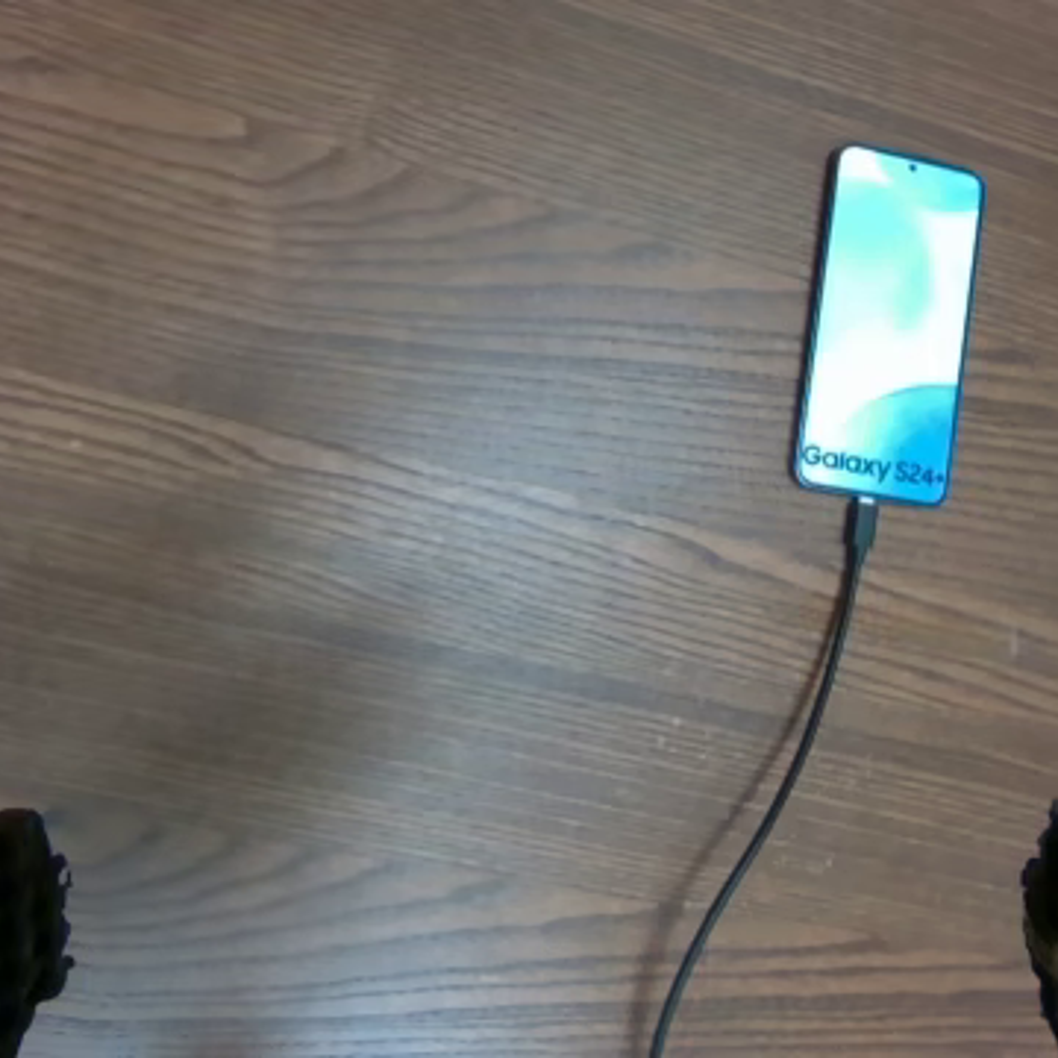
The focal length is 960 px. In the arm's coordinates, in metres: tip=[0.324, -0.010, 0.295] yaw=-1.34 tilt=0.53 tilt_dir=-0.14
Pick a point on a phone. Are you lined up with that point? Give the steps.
Phone: at (880, 401)
Going straight down, the gripper lands at: (362, 639)
Gap right in the picture ≈ 0.227 m
Gap up in the picture ≈ 0.106 m
Picture right, in the arm's axes = (cos(yaw), sin(yaw)) = (cos(-1.34), sin(-1.34)) = (0.229, -0.973)
Picture up, in the arm's axes = (-sin(yaw), cos(yaw)) = (0.973, 0.229)
Move = gap right * picture right + gap up * picture up = 0.227 * (0.229, -0.973) + 0.106 * (0.973, 0.229) = (0.155, -0.197) m
Goal = tip + move = (0.324, -0.010) + (0.155, -0.197) = (0.479, -0.207) m
Distance to move = sqrt(0.155^2 + (-0.197)^2) = 0.251 m
Lined up (within 0.02 m)? 0.251 >= 0.02, so no
